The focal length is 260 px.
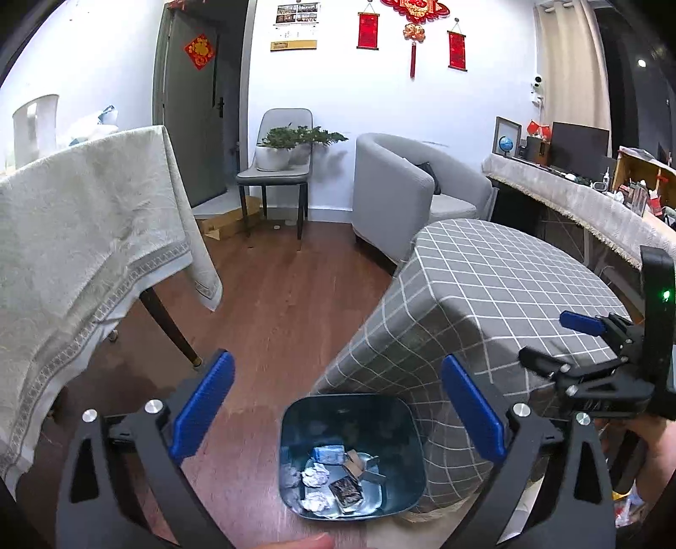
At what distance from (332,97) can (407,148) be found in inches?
23.32

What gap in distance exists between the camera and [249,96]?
54.25 inches

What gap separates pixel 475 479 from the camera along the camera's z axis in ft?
0.759

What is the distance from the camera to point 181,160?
1854 millimetres

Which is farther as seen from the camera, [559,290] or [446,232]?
[446,232]

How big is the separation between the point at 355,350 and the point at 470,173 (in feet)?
4.566

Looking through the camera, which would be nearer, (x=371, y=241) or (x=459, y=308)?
(x=459, y=308)

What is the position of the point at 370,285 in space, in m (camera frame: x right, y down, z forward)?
(0.163, 0.027, 1.208)

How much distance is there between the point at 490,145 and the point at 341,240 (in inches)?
52.19

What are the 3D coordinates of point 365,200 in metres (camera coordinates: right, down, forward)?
(0.151, -0.405, 1.283)

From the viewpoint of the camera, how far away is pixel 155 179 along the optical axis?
1.149 ft

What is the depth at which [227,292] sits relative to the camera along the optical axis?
1.099 m

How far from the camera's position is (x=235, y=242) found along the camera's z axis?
5.015 feet

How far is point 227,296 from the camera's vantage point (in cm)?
108.1

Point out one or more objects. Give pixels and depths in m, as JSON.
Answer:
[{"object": "floor", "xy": [271, 321], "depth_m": 0.972}, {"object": "bin", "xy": [351, 452], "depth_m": 0.530}, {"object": "checked table", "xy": [486, 292], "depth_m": 0.292}]

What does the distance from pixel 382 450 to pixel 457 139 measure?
1845 mm

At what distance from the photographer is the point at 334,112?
144.6 centimetres
